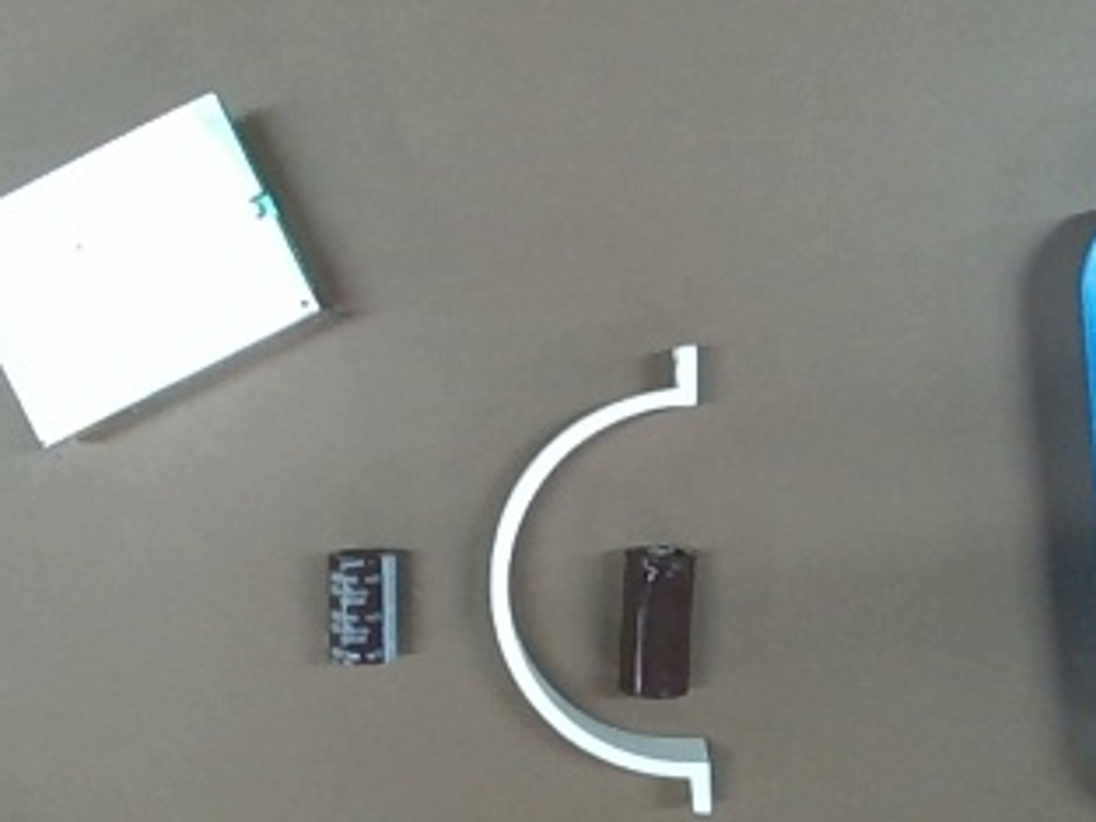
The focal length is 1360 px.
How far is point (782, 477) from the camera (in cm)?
58.8
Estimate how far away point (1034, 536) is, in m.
0.586
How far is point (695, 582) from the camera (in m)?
0.594
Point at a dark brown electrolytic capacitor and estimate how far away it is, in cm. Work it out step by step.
Pixel: (660, 575)
Edge pixels: (653, 698), (660, 548)
Apparent size = sqrt((660 - 653)^2 + (698 - 548)^2) = 150 px
Physical size ≈ 6.3 cm
Distance from the camera = focal length * physical size / apparent size = 1360 * 6.3 / 150 = 57.1 cm
